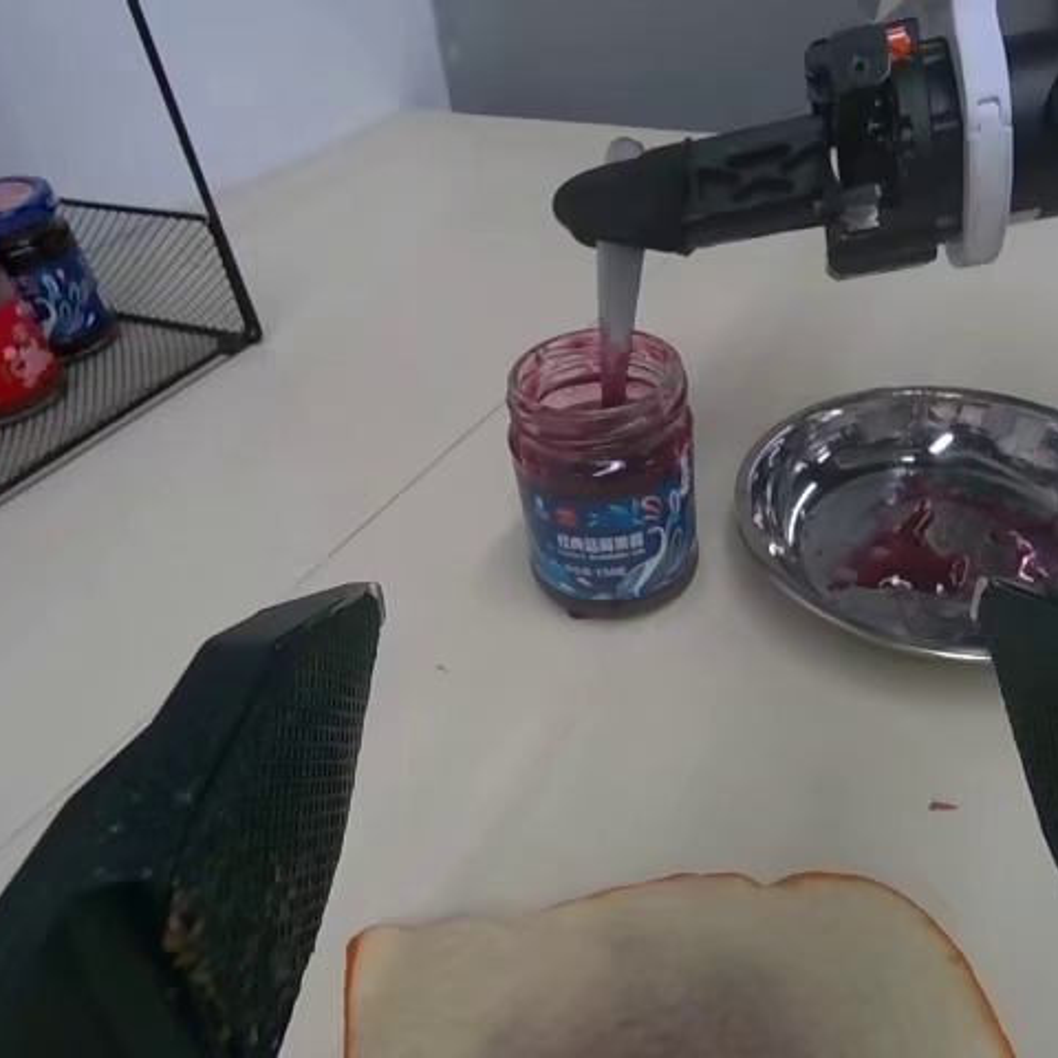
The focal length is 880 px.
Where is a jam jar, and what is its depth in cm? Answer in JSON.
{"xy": [602, 472], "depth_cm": 24.2}
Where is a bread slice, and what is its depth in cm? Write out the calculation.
Pixel: (686, 964)
Endpoints: (349, 966), (968, 966)
Span in the image = 968 - 349 = 619 px
Actual span ≈ 13.4 cm
Depth = focal length · actual span / span in the image = 880 · 13.4 / 619 = 19.1 cm
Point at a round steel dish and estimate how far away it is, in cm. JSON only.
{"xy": [970, 483], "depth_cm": 30.9}
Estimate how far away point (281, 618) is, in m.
0.08
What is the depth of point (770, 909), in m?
0.20
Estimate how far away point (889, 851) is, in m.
0.21
